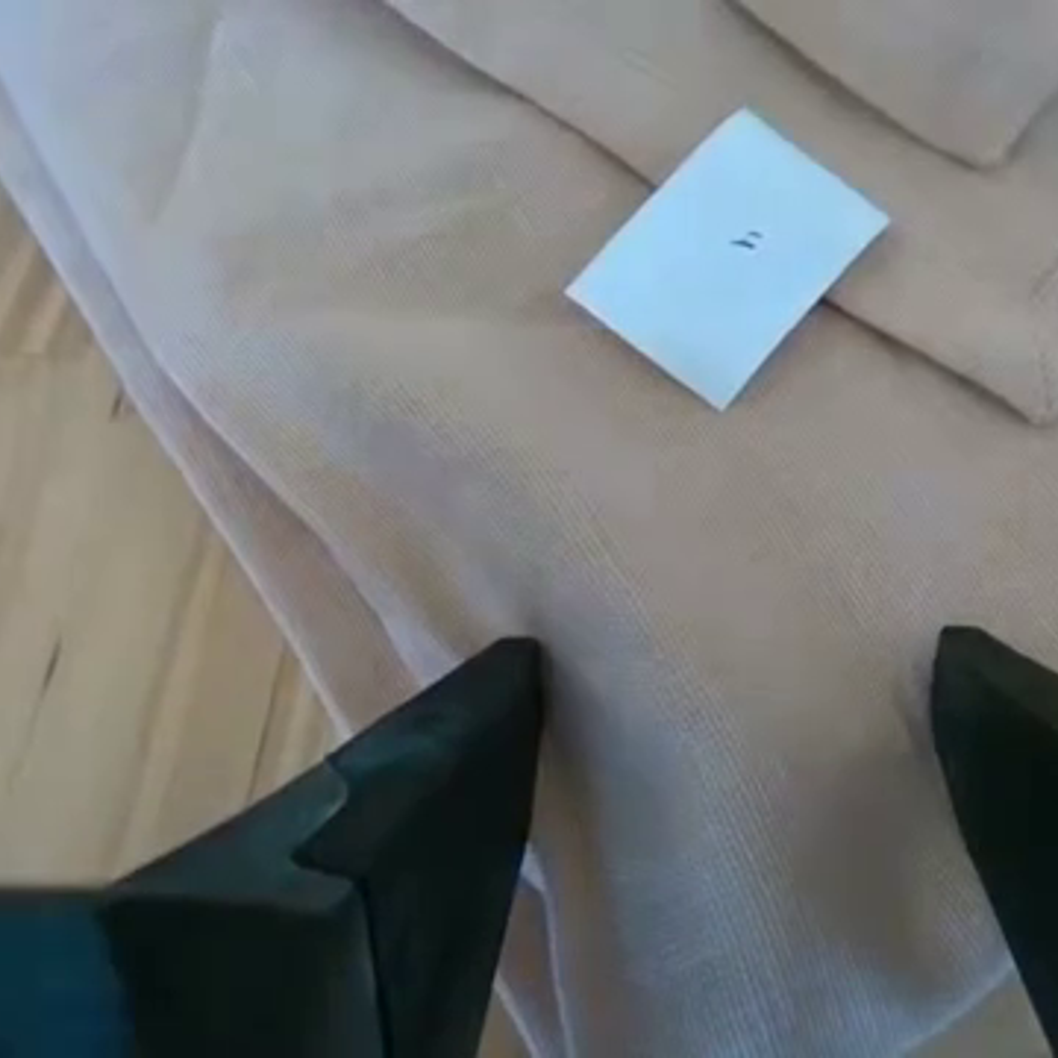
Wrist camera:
Which way, left or right, is the correct direction to pan the camera to centre the small white tag at (x=727, y=251)?
=> right
To put the small white tag at (x=727, y=251) dead centre, is aiming the camera a bit more to the left the correct fix?
=> no
